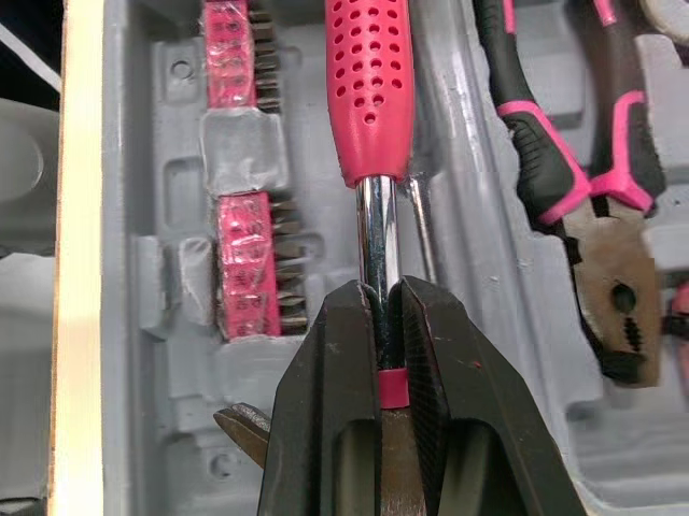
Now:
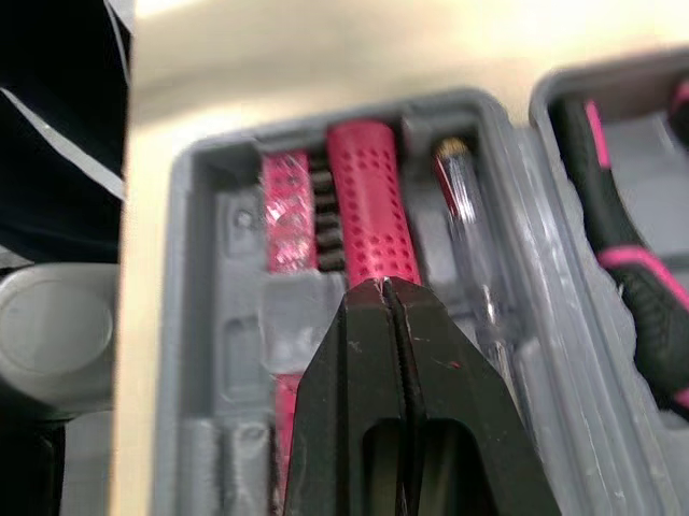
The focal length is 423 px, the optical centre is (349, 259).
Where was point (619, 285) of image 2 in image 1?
[510, 131]
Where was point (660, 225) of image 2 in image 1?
[547, 87]
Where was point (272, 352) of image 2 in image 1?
[214, 177]
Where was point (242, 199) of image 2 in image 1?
[180, 49]
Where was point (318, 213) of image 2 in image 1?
[257, 59]
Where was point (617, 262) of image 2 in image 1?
[511, 113]
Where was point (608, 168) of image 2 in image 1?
[513, 34]
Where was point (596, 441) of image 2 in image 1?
[482, 242]
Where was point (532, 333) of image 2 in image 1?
[440, 166]
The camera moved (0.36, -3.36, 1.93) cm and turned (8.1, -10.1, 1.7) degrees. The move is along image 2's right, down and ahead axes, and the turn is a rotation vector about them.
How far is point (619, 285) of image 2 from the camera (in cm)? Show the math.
Match in image 1: (510, 131)
Lens distortion: small
With the camera's turn undone = (510, 131) rotated by (-8.1, 10.1, -1.7) degrees = (592, 180)
Shift in y = 180 − 285 = -105 px
Pixels from centre = 180 − 259 = -79 px
Depth = (focal length × move down − pixels from centre × move ahead) / shift = (423 × (-3.36) − (-79) × 1.93) / (-105) = (-1421.28 − (-152.47)) / (-105) = -1268.81 / (-105) = 12.1 cm
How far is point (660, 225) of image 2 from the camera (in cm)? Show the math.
Match in image 1: (547, 87)
Lens distortion: small
With the camera's turn undone = (547, 87) rotated by (-8.1, 10.1, -1.7) degrees = (629, 133)
Shift in y = 133 − 225 = -92 px
Pixels from centre = 133 − 259 = -126 px
Depth = (focal length × move down − pixels from centre × move ahead) / shift = (423 × (-3.36) − (-126) × 1.93) / (-92) = (-1421.28 − (-243.18)) / (-92) = -1178.1 / (-92) = 12.8 cm
